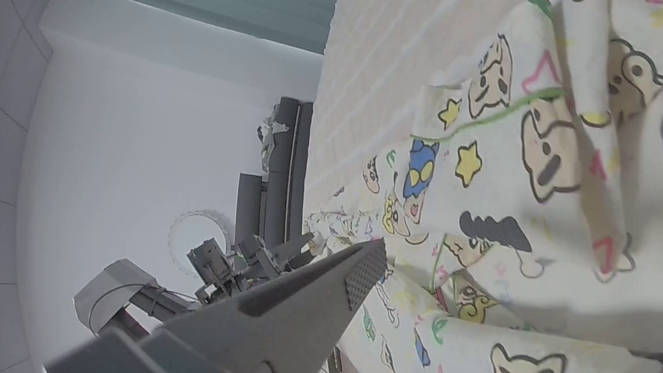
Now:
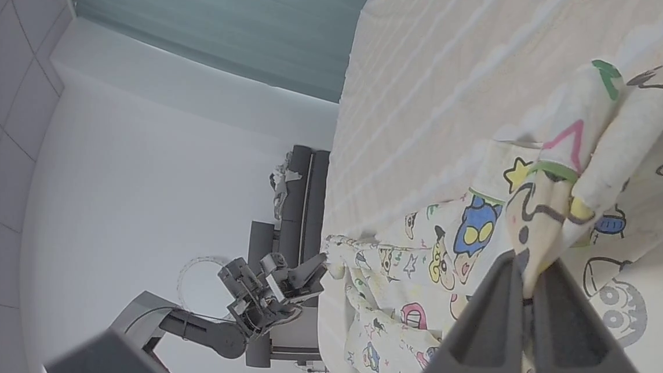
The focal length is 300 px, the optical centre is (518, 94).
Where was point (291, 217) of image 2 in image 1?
[277, 168]
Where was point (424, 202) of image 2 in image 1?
[389, 137]
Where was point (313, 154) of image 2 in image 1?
[300, 106]
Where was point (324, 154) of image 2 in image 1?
[309, 105]
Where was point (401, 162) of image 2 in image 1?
[373, 100]
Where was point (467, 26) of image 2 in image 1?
out of view
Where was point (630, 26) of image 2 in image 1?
out of view
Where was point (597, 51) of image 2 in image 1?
out of view
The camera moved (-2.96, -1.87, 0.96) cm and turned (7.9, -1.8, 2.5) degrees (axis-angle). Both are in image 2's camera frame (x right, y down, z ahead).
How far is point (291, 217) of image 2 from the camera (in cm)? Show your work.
In image 1: (277, 168)
Lens distortion: too large to triangulate
Estimated depth ≈ 169.5 cm
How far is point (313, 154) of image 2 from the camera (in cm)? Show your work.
In image 1: (300, 106)
Lens distortion: too large to triangulate
Estimated depth ≈ 202.0 cm
